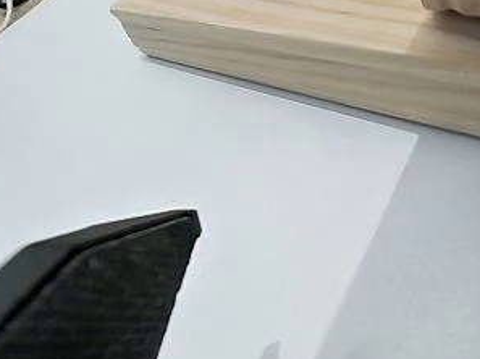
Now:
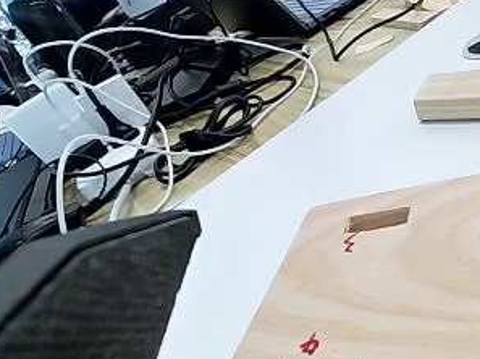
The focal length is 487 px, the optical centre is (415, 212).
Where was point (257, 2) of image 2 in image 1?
out of view
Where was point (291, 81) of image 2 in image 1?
out of view
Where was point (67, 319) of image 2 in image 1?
on the gripper
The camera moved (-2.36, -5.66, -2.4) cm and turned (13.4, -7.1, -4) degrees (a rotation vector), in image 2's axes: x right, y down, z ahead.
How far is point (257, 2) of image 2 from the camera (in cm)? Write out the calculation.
In image 1: out of view, so can't triangulate
Depth by eye: about 70.8 cm
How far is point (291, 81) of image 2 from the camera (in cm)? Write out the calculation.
In image 1: out of view, so can't triangulate
Depth by eye: about 57.7 cm
